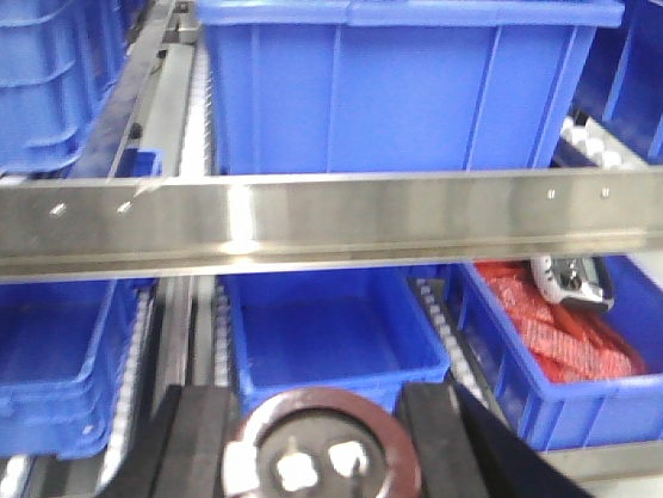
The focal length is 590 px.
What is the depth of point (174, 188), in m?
0.51
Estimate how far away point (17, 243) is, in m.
0.52
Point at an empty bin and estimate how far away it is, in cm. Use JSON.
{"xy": [322, 330], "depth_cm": 107.9}
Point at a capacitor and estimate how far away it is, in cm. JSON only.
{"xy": [322, 465], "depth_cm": 9.2}
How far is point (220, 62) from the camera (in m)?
0.49
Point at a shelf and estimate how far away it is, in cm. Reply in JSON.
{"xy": [290, 228], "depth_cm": 55.5}
